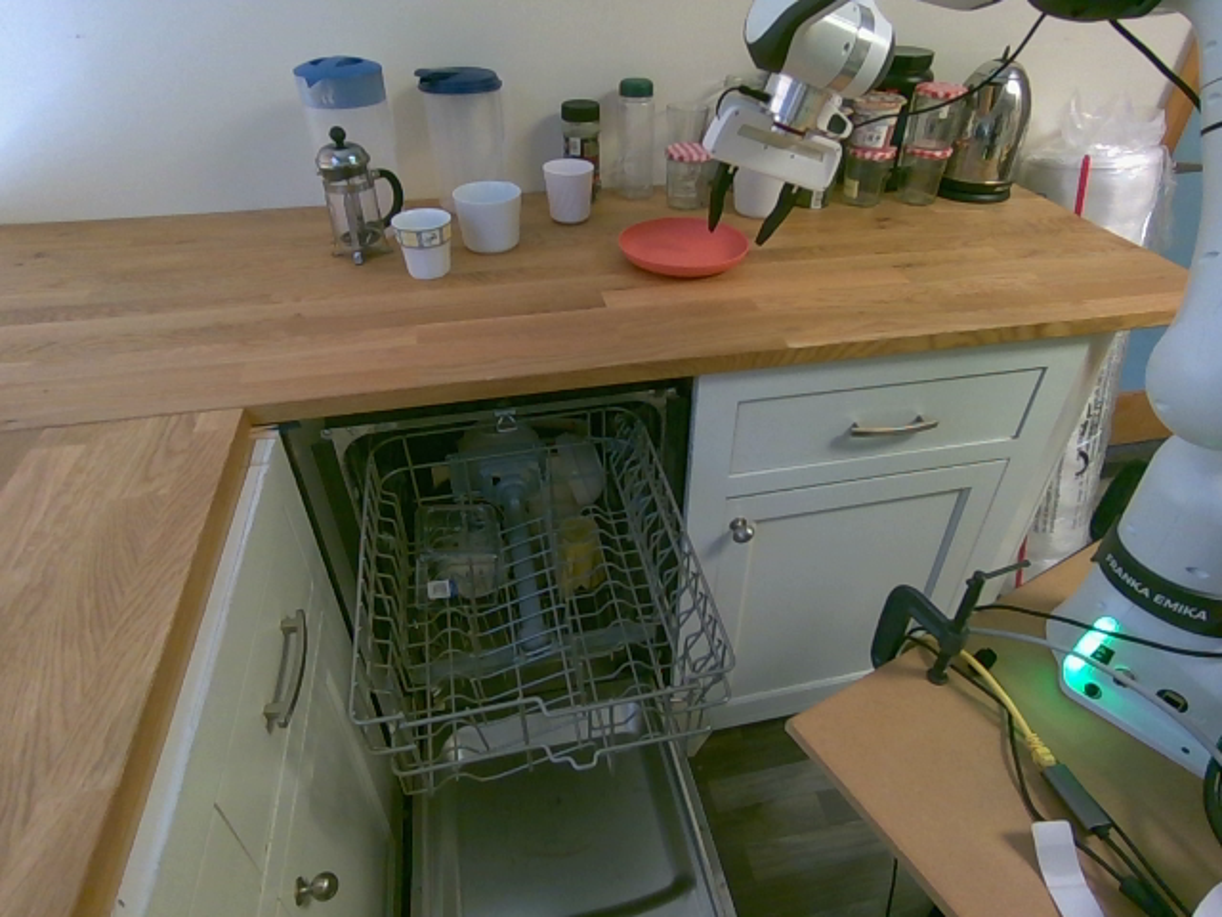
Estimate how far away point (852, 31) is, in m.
0.857
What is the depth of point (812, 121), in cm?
100.1
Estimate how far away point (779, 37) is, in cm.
84.2
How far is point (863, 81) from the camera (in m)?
0.894
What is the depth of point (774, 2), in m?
0.838
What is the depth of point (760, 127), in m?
1.016
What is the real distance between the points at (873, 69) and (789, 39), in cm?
11.5
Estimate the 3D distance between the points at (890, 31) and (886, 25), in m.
0.008
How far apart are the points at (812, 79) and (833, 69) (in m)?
0.027
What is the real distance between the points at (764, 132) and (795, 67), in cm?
14.1
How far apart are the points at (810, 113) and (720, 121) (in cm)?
11.8
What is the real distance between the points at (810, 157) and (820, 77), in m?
0.168
